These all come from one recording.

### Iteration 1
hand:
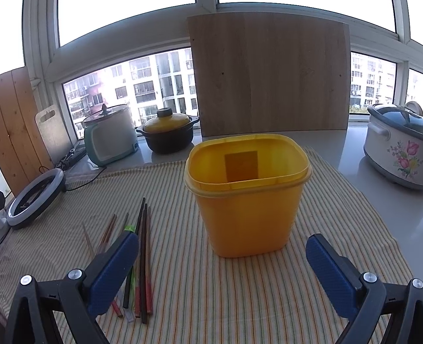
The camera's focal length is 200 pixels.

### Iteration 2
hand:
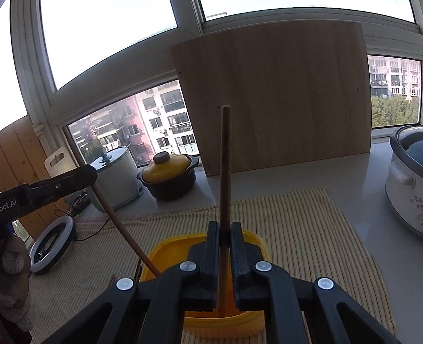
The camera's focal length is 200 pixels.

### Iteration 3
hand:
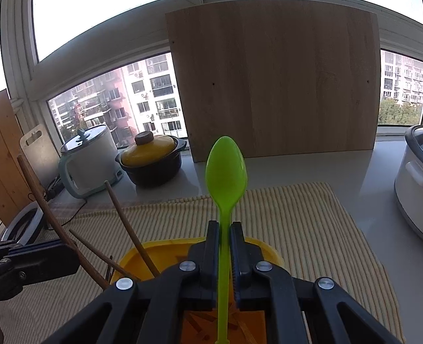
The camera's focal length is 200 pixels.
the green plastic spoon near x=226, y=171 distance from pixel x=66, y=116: 32.3 in
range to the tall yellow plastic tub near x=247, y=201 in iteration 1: 8.0 in
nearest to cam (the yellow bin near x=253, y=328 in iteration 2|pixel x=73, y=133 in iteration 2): the yellow bin near x=253, y=328 in iteration 2
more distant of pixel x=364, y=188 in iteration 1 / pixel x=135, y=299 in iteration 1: pixel x=364, y=188 in iteration 1
